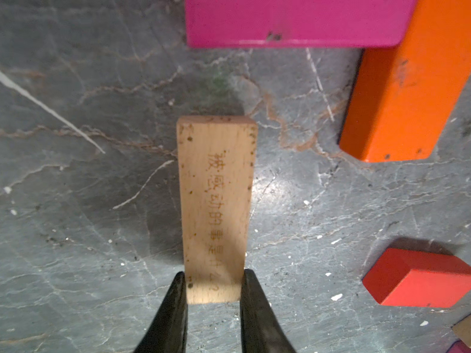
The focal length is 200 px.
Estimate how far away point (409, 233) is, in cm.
11.8
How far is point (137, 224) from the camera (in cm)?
8.9
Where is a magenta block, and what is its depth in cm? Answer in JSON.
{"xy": [298, 23], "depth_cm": 5.0}
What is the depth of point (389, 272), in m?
0.117
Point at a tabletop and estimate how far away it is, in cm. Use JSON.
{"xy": [52, 218], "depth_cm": 8.2}
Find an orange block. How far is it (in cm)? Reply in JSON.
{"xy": [413, 84], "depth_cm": 6.2}
